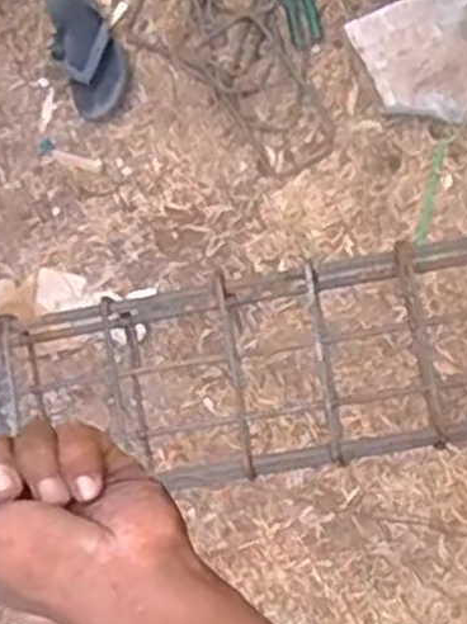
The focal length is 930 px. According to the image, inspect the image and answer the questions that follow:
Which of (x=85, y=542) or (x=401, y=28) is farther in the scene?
(x=401, y=28)

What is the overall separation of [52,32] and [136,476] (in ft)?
4.543

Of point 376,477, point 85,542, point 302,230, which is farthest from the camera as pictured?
point 302,230

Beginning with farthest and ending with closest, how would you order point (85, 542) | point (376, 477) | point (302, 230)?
point (302, 230) > point (376, 477) > point (85, 542)

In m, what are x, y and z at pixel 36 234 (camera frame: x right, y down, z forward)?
(-0.310, -0.119, 1.535)

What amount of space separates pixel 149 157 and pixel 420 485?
0.678m

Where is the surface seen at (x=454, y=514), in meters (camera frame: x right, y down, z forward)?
(0.317, 0.289, 1.297)

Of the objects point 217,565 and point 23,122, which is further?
point 23,122

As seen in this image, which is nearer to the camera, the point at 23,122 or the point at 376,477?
the point at 376,477

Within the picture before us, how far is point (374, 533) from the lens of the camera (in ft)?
4.294

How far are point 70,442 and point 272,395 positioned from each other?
991 mm

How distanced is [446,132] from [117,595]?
3.954ft

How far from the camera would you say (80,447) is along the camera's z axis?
1.322 ft

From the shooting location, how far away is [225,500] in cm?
135.9

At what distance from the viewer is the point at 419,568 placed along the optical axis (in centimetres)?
128.5

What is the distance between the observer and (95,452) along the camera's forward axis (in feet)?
1.331

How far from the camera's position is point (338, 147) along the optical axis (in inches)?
58.80

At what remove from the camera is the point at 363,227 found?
1.453 metres

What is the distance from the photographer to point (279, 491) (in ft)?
4.421

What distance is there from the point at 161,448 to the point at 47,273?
339 mm

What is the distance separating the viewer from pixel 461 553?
1280mm

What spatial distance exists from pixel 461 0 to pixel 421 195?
0.286 meters

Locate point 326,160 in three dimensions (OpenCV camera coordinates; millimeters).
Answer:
(148, -234, 1492)
